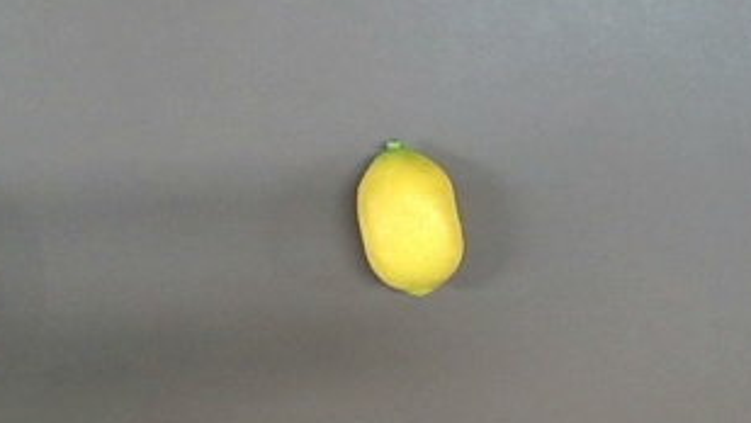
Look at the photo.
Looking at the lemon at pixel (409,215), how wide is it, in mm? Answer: 57mm
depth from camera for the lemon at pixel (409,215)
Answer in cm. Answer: 54.0cm
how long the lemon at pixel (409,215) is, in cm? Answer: 9.5cm
